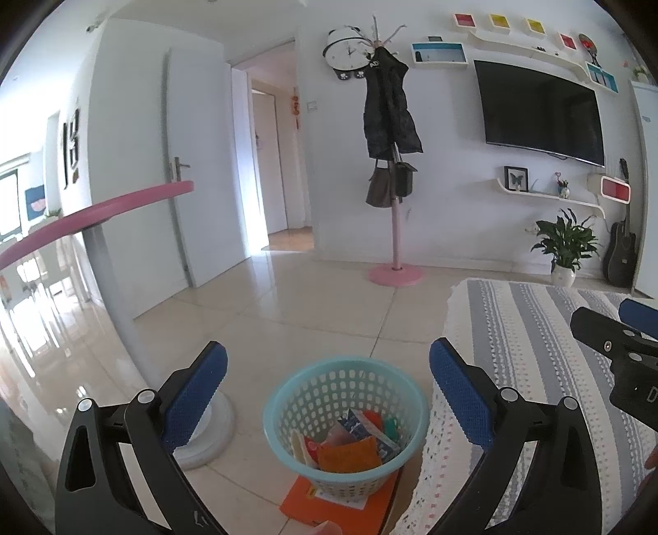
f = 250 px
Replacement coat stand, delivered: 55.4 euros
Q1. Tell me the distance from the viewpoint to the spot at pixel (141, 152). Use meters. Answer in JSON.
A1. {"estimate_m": 1.26}

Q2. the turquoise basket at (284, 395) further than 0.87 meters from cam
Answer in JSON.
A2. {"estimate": false}

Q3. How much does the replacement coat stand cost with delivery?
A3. 55.4 euros

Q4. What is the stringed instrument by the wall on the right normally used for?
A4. It is a guitar, used for playing music.

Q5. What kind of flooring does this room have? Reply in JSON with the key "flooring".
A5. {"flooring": "light, glossy tiles"}

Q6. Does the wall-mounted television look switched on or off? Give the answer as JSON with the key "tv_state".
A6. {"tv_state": "off"}

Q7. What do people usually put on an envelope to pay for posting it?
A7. A postage stamp

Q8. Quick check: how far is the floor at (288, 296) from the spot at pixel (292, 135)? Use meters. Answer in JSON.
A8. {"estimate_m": 2.60}

